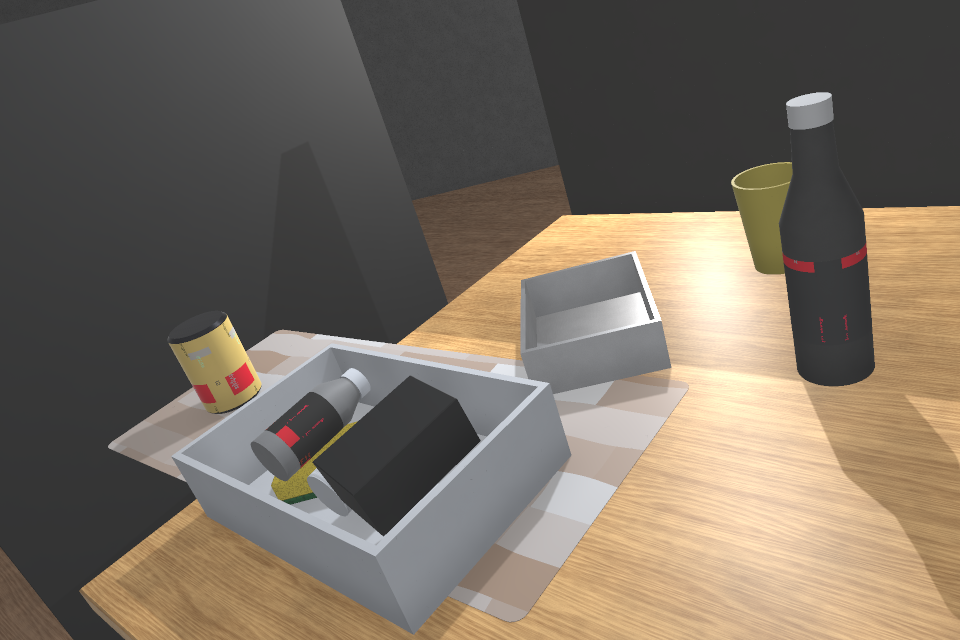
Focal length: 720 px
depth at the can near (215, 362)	85.6 cm.
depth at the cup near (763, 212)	74.7 cm.
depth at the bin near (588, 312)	82.9 cm.
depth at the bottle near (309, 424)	65.3 cm.
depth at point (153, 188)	102.6 cm.
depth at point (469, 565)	53.1 cm.
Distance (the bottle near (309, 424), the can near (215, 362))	26.2 cm.
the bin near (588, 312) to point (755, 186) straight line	23.0 cm.
